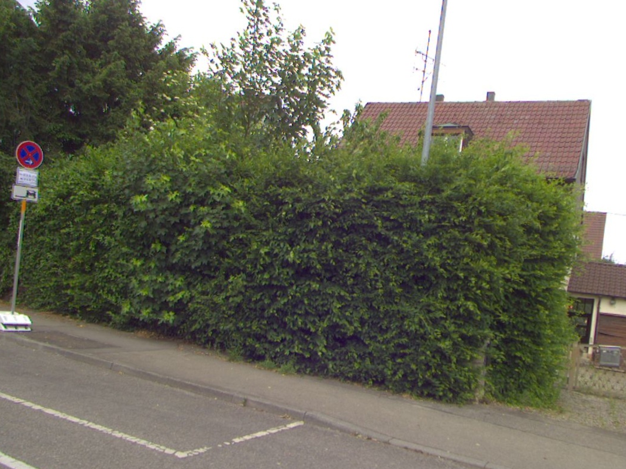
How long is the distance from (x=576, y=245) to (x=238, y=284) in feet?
18.6

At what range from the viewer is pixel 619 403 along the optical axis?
10841 mm

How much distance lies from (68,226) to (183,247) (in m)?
3.34

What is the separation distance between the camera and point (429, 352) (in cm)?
803

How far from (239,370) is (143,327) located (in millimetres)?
3397

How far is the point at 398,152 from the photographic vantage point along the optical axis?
28.4 ft

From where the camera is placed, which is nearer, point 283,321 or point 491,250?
point 491,250

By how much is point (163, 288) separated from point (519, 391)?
603 cm

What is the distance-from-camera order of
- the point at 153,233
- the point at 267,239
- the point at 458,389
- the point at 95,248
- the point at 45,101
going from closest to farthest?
the point at 458,389 < the point at 267,239 < the point at 153,233 < the point at 95,248 < the point at 45,101

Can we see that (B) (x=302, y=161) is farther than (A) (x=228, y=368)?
Yes

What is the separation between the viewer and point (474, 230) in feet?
25.7

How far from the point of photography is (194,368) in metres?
8.23

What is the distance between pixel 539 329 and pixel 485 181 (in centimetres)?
244

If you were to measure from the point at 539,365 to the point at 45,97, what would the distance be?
1267 centimetres

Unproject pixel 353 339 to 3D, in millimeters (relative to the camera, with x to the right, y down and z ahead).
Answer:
(616, 1527, 8778)

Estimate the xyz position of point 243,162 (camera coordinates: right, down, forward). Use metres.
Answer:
(-1.10, -1.09, 9.52)

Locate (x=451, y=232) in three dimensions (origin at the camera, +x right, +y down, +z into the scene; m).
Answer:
(1.89, -0.03, 7.98)

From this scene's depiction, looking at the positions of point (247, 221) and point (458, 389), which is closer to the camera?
point (458, 389)

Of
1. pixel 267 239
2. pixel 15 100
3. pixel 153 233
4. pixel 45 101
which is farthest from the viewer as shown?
pixel 45 101

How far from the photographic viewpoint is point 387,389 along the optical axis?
8.27 metres

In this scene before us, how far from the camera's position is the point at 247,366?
888cm

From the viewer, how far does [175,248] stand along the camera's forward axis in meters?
9.90

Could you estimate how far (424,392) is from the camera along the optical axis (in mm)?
8085
